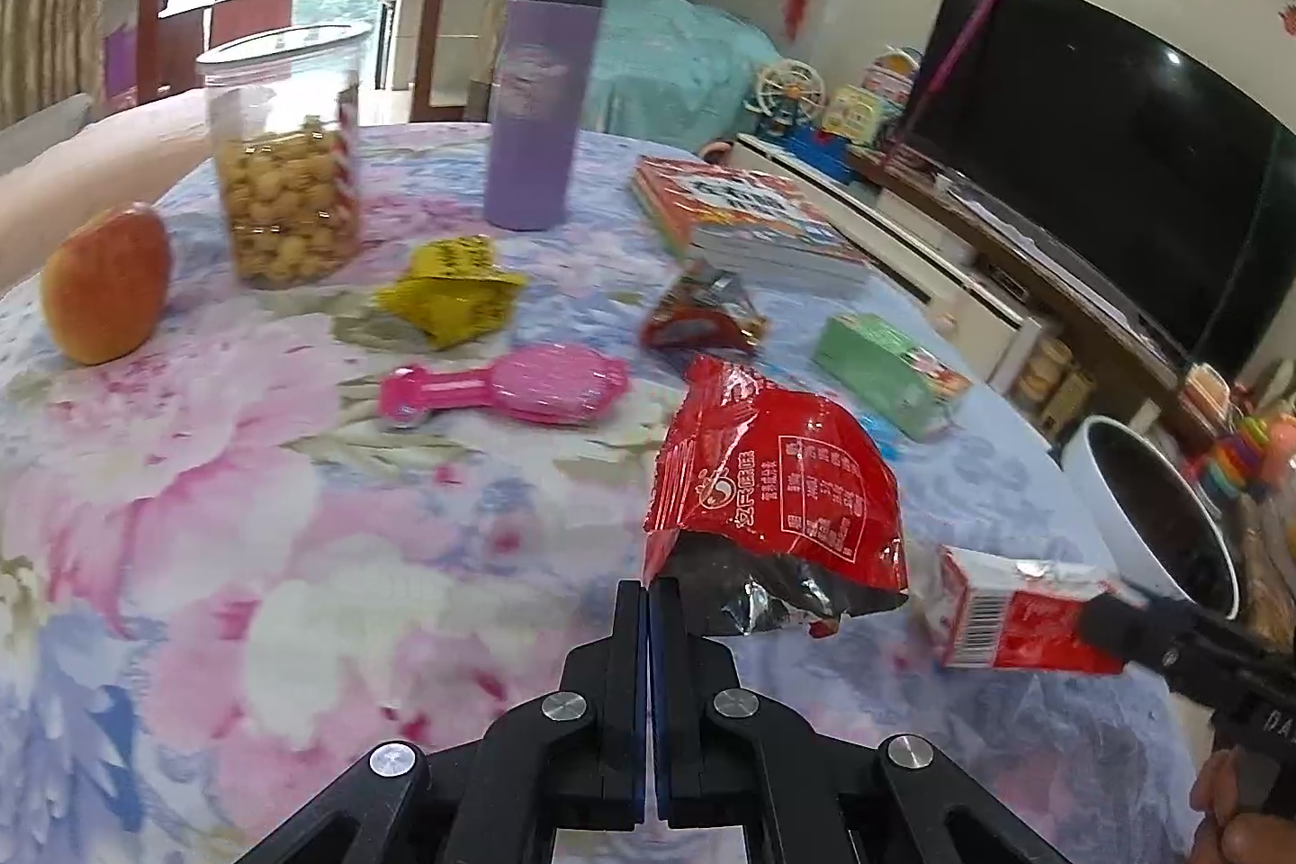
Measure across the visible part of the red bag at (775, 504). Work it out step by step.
Physical span ≈ 5.9 cm
Edges: (775, 383), (775, 625)
Span in the image = 625 - 383 = 242 px
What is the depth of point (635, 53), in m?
1.613
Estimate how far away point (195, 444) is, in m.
0.188
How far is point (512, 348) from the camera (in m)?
0.276
